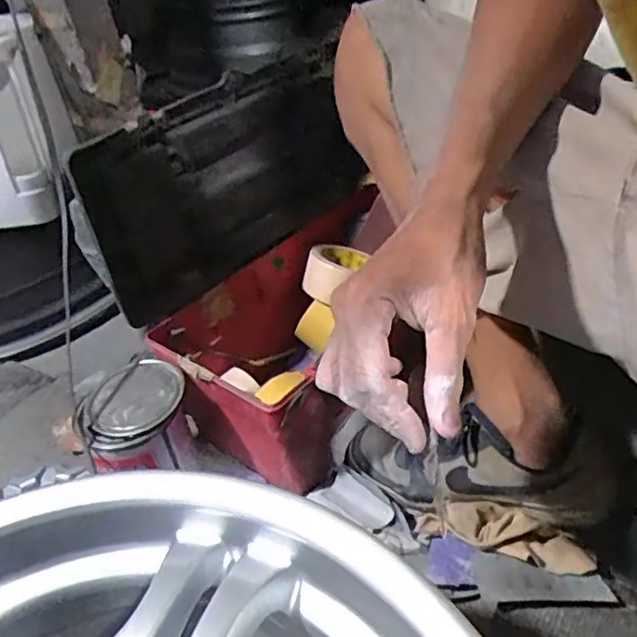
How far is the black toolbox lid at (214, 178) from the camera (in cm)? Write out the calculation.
Edges: (97, 245), (345, 138)
Real size ≈ 31.2 cm
Size in pixels = √((345 − 97)² + (245 − 138)²) = 270 px
Focal length ≈ 610 px
Distance = focal length × real size ÷ size in pixels = 610 × 31.2 ÷ 270 = 70.5 cm
